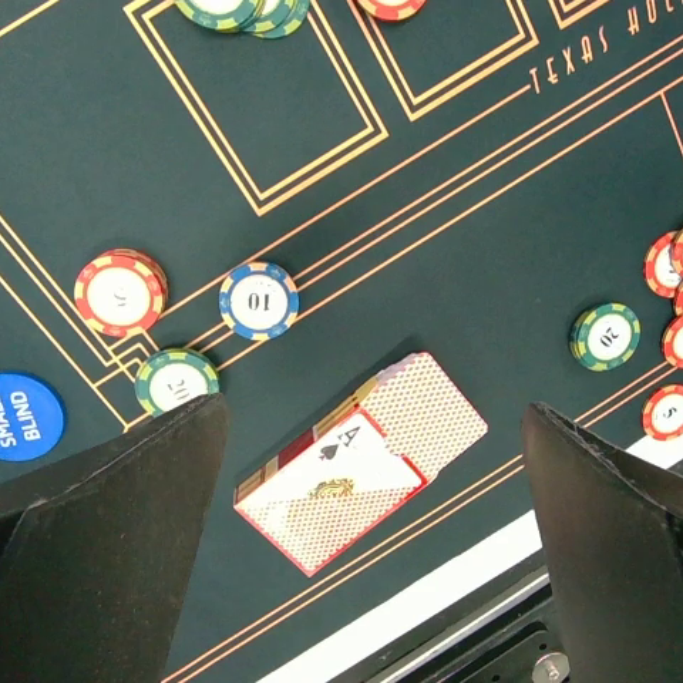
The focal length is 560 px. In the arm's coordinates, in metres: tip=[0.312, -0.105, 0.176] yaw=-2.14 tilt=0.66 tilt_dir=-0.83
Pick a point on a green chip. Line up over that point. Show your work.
Green chip: at (175, 376)
Spot straight below the gripper: (327, 305)
Offset right in the image ≈ -0.079 m
Offset up in the image ≈ -0.032 m
Image right, in the arm's axes = (cos(yaw), sin(yaw)) = (cos(-2.14), sin(-2.14)) = (-0.539, -0.842)
Image up, in the arm's axes = (-sin(yaw), cos(yaw)) = (0.842, -0.539)
Move = offset right * image right + offset up * image up = -0.079 * (-0.539, -0.842) + (-0.032) * (0.842, -0.539) = (0.016, 0.084) m
Target = tip + move = (0.312, -0.105) + (0.016, 0.084) = (0.328, -0.021) m
Length of the move = sqrt(0.016^2 + 0.084^2) = 0.086 m
Lined up already (within 0.02 m)? 0.086 >= 0.02, so no
